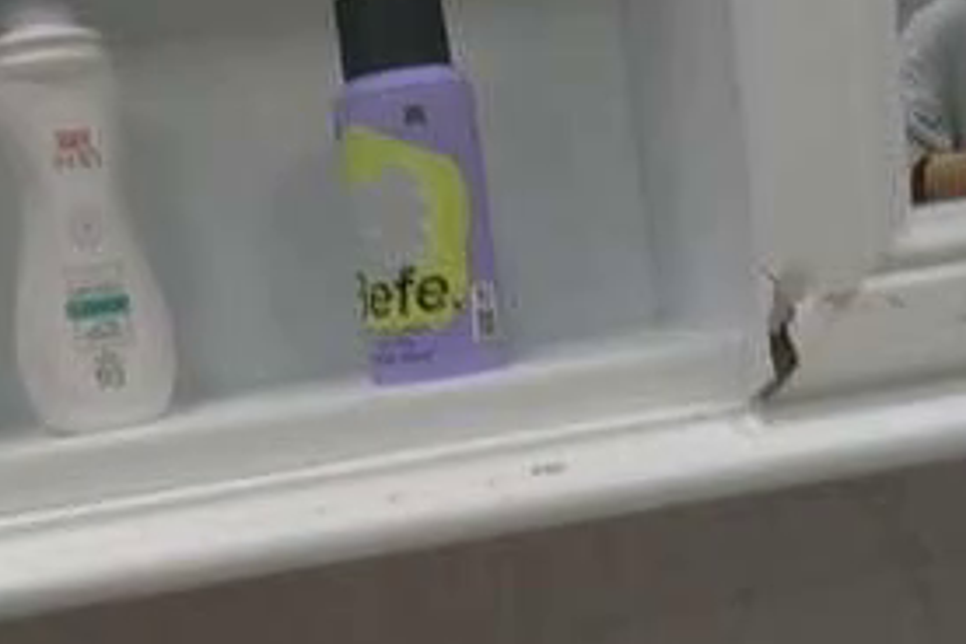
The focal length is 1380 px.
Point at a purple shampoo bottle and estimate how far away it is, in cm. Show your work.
Pixel: (418, 183)
Edge pixels: (348, 188), (484, 171)
Size in the image = √((484 − 348)² + (188 − 171)²) = 137 px
Physical size ≈ 4.2 cm
Depth = focal length × physical size / size in the image = 1380 × 4.2 / 137 = 42.3 cm
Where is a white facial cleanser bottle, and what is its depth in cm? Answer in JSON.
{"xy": [68, 183], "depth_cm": 41.5}
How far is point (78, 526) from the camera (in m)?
0.40
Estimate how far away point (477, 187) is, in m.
0.43
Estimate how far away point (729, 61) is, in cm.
40.2
